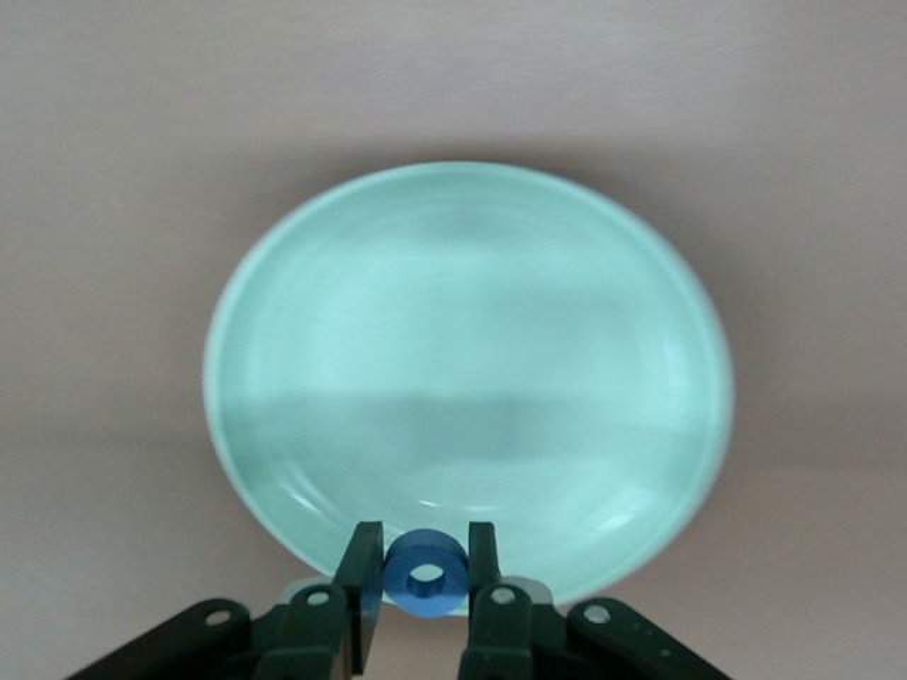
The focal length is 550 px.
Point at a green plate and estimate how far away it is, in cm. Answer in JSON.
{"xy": [455, 343], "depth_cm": 22.0}
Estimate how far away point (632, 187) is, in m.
0.199
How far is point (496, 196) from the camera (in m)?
0.190
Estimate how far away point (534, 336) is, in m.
0.217
